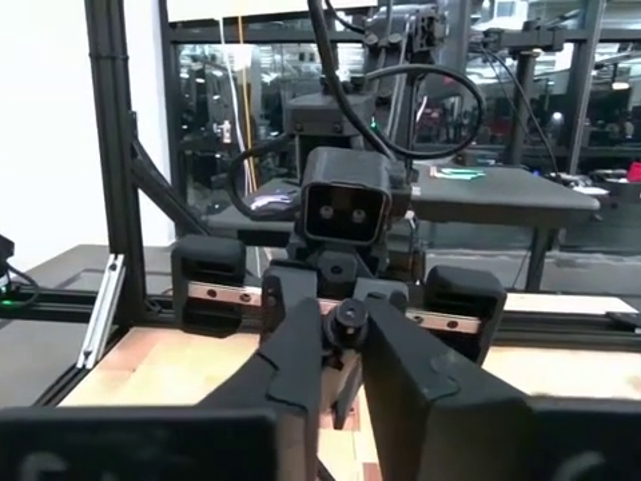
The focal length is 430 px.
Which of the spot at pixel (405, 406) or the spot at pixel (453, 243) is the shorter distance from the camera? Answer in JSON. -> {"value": "spot at pixel (405, 406)"}
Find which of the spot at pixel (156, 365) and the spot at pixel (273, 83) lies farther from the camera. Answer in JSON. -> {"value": "spot at pixel (273, 83)"}
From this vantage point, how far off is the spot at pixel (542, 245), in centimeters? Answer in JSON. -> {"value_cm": 254.1}
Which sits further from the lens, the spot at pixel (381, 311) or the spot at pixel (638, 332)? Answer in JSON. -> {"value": "spot at pixel (638, 332)"}
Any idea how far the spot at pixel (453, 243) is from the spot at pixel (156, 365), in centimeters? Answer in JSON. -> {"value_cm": 350.6}
